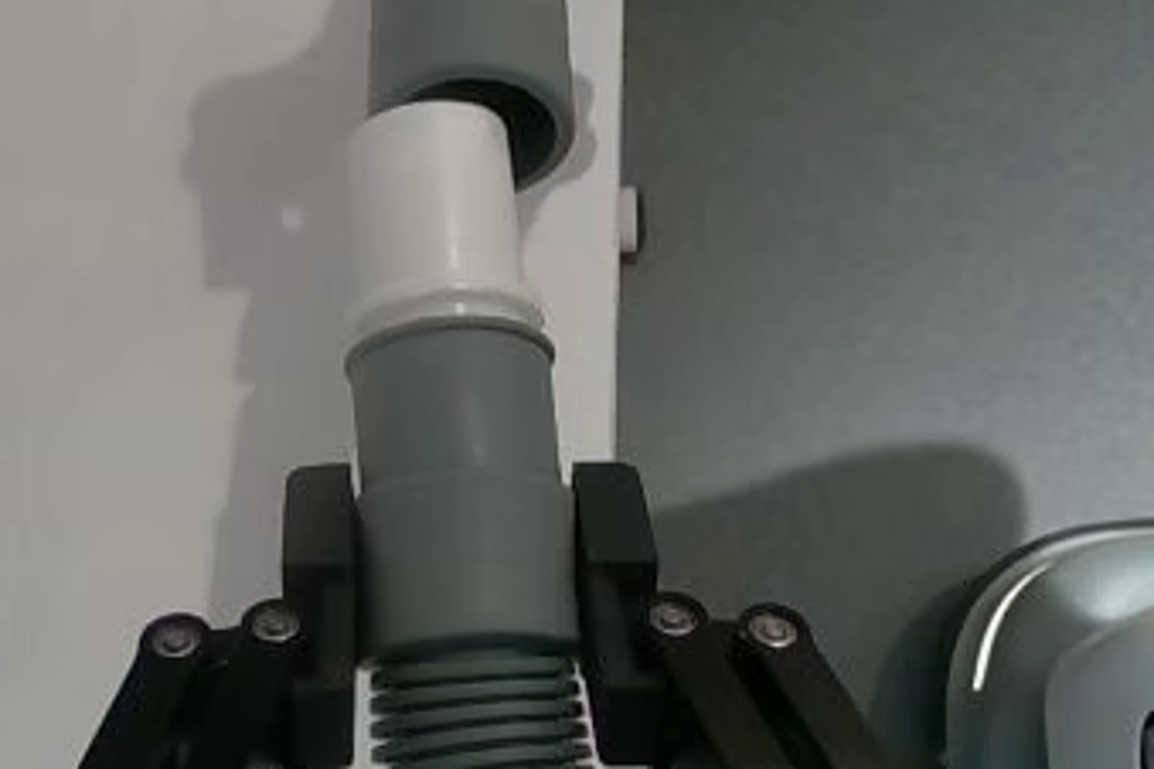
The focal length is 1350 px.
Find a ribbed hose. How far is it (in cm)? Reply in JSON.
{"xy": [468, 723], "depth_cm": 15.4}
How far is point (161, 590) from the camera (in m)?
0.271
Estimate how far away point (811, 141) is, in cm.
115.2
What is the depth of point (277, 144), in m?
0.304
